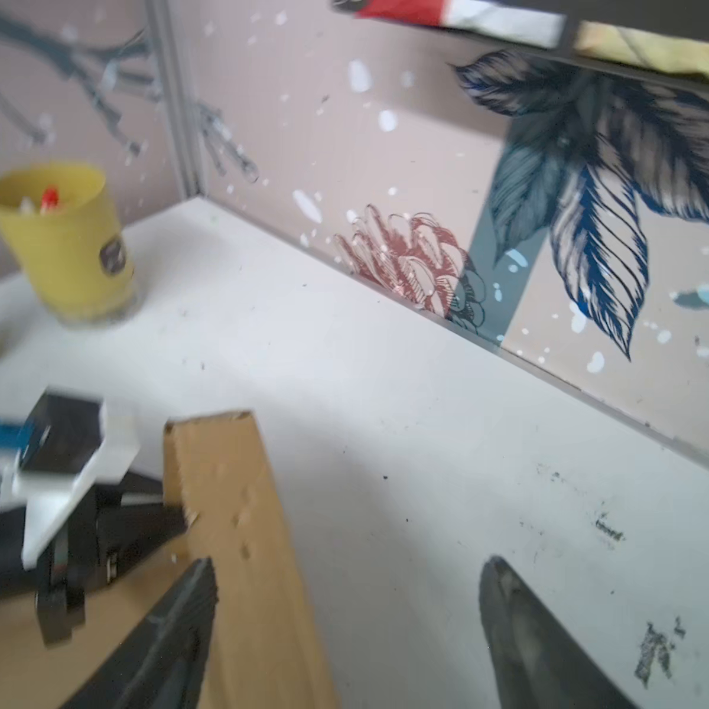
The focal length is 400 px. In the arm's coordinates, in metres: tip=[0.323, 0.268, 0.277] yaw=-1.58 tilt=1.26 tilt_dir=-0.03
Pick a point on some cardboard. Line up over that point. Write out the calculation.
Cardboard: pixel (266, 666)
Where the gripper would land: (325, 669)
Gap right in the picture ~ -0.025 m
Gap up in the picture ~ 0.000 m
Picture right, in the arm's axes = (cos(yaw), sin(yaw)) = (cos(-1.58), sin(-1.58)) = (-0.009, -1.000)
Picture up, in the arm's axes = (-sin(yaw), cos(yaw)) = (1.000, -0.009)
Move = gap right * picture right + gap up * picture up = -0.025 * (-0.009, -1.000) + 0.000 * (1.000, -0.009) = (0.000, 0.025) m
Target = tip + move = (0.323, 0.268) + (0.000, 0.025) = (0.323, 0.293) m
Length of the move = sqrt(0.000**2 + 0.025**2) = 0.025 m
Lined up already (within 0.02 m)? 0.025 >= 0.02, so no
